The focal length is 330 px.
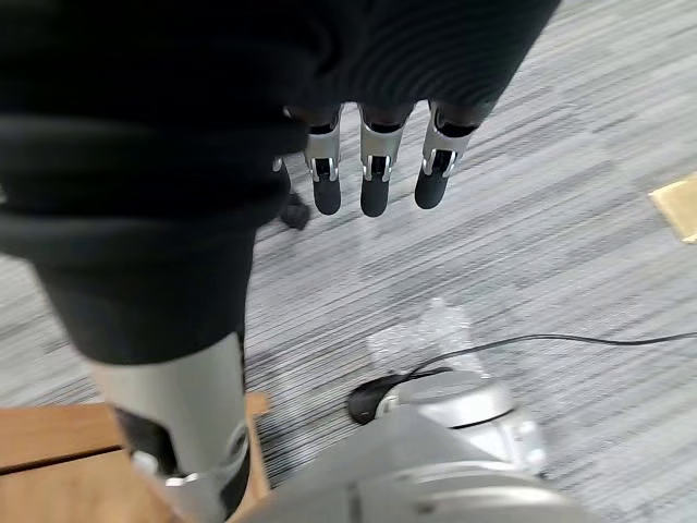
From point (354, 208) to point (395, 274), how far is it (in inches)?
6.50

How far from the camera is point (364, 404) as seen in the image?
1.823 feet

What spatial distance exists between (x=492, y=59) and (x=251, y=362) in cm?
63.9

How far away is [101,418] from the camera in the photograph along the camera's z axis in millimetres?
271

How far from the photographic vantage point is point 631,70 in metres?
0.669

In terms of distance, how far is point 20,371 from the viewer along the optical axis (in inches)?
25.92

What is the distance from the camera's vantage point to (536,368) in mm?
556

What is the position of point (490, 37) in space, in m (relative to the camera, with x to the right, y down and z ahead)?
(0.028, -0.044, 0.061)

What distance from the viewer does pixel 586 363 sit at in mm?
547

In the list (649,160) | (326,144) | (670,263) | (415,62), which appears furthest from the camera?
(649,160)

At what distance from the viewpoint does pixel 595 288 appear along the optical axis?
1.881 ft

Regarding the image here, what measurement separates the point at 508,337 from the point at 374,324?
0.234 meters

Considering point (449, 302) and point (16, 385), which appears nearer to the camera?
point (449, 302)

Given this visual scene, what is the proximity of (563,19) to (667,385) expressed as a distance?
0.781 meters

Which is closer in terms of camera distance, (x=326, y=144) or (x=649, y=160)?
(x=326, y=144)

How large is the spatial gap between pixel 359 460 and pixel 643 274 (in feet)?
2.183

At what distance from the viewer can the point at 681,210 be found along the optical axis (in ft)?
1.896

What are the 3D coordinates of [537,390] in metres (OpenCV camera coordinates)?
(0.329, 0.194, 0.548)

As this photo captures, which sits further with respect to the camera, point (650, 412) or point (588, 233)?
point (588, 233)

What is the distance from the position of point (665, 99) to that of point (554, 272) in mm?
440

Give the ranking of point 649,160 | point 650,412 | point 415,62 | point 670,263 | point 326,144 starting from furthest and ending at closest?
point 649,160, point 670,263, point 650,412, point 326,144, point 415,62

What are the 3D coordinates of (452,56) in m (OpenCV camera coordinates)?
(0.022, -0.043, 0.064)

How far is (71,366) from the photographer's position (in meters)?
0.642
